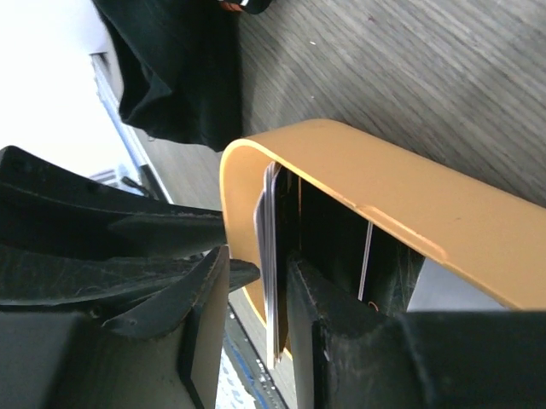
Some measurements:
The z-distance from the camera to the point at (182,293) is four inches.
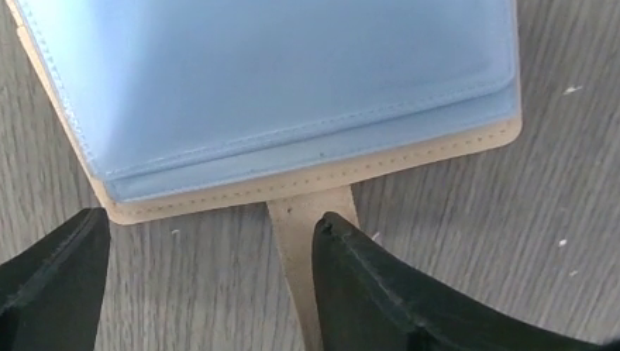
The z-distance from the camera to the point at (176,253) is seven inches.
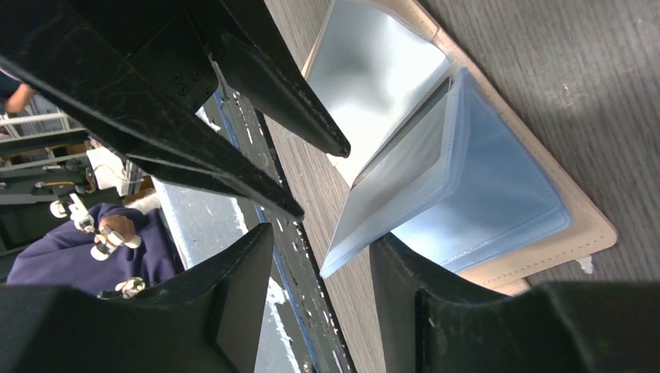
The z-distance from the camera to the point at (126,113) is four inches.
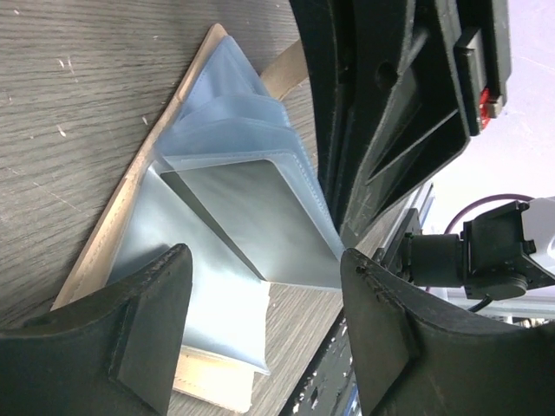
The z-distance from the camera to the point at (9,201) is four inches.
